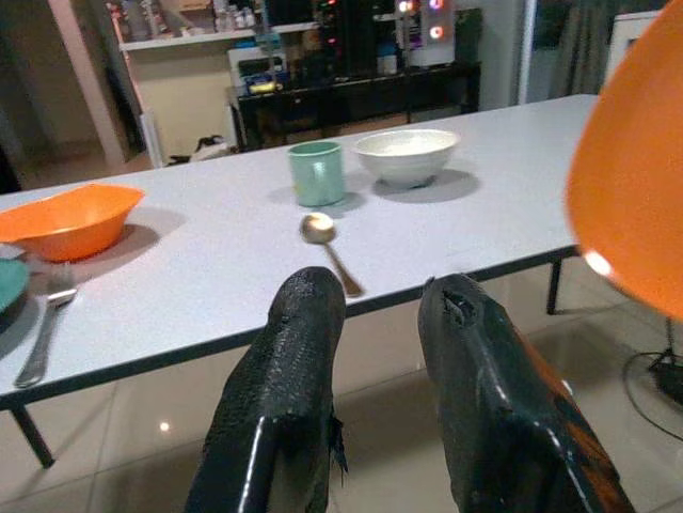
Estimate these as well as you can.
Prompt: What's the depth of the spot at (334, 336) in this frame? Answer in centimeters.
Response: 8.2 cm.

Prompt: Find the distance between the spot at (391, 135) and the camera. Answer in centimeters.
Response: 73.2 cm.

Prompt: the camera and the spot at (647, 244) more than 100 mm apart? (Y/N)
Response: Y.

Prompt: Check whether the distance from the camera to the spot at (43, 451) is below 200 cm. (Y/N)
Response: Y.

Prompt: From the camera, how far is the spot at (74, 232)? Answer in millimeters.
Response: 502 mm.

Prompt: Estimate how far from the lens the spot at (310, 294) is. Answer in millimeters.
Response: 83 mm.

